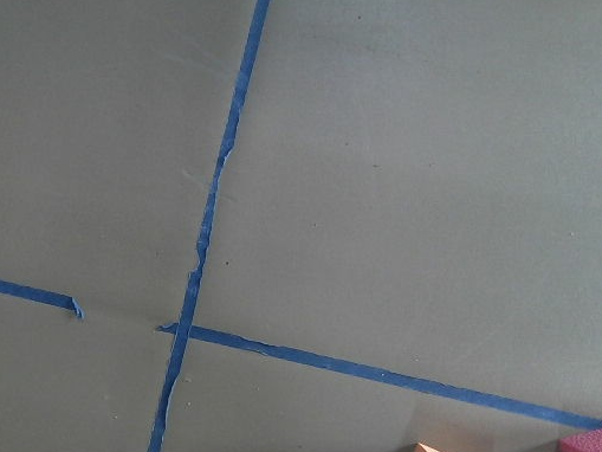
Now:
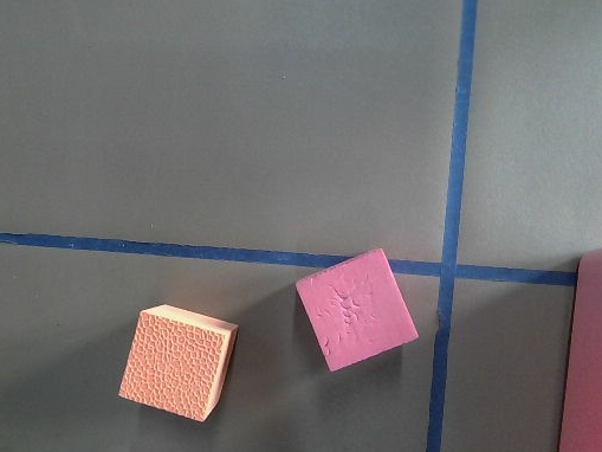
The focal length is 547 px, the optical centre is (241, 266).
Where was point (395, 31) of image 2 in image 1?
out of view
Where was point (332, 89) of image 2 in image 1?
out of view
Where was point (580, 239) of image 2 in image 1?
out of view
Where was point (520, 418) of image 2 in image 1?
out of view
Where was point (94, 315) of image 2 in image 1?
[340, 442]
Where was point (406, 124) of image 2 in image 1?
out of view
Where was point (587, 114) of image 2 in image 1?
out of view
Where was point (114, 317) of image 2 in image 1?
[362, 448]
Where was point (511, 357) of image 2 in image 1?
out of view
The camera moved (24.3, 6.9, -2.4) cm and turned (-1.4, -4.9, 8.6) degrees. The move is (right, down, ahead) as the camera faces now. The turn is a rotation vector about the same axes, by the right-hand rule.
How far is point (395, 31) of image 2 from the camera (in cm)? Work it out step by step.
Match in image 1: out of view, so can't triangulate
Depth ≈ 40.1 cm
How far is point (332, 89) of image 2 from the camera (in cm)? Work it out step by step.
Match in image 1: out of view, so can't triangulate
Depth ≈ 40.7 cm
